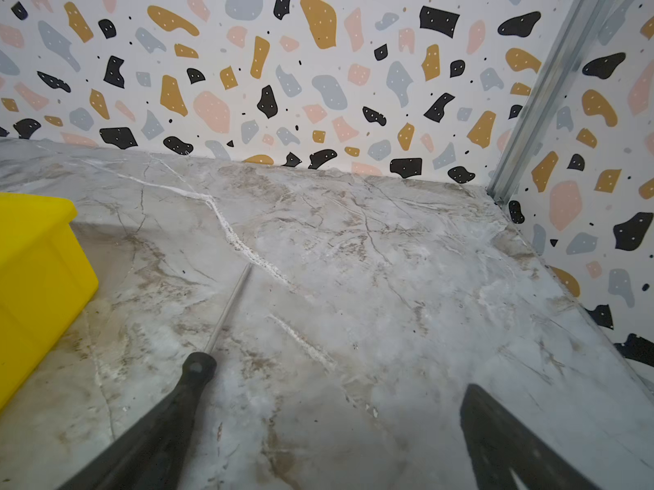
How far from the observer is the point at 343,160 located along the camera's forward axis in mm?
483

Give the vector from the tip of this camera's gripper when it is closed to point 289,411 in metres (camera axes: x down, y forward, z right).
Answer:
(0.052, 0.086, -0.024)

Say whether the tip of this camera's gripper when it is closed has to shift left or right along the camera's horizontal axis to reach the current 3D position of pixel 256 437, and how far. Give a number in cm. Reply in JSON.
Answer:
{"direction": "left", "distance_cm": 4.2}

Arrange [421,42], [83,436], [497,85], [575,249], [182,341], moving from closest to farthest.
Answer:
[83,436]
[182,341]
[575,249]
[421,42]
[497,85]

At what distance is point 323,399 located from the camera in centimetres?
18.9

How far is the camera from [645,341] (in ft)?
0.898

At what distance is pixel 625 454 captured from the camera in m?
0.179

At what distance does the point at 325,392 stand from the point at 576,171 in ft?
1.365

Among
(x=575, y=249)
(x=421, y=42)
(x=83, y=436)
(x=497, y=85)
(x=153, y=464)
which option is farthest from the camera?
(x=497, y=85)

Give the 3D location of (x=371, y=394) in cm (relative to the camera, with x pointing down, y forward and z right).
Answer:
(9.8, 19.4, 3.1)

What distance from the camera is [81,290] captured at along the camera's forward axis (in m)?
0.218

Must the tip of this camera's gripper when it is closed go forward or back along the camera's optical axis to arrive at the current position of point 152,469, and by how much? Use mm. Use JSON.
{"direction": "back", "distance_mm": 18}

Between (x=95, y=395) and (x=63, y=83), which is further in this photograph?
(x=63, y=83)

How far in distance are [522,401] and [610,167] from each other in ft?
0.978

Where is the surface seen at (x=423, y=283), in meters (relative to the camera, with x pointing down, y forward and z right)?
(0.037, 0.277, 0.097)

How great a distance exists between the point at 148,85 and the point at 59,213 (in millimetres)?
328

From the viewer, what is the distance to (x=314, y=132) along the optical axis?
0.458m

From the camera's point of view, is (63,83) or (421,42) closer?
(421,42)

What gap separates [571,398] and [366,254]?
0.195m

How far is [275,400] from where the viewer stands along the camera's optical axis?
0.608ft

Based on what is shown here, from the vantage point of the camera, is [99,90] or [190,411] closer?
[190,411]

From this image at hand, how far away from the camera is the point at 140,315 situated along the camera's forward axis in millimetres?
224

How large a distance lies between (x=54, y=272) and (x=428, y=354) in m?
0.279

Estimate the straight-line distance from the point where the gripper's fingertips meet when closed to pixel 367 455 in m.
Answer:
0.103

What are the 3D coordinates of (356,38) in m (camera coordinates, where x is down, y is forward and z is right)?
(-0.272, 0.384, 0.042)

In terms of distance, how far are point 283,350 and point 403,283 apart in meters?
0.133

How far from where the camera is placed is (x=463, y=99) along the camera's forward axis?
0.422 m
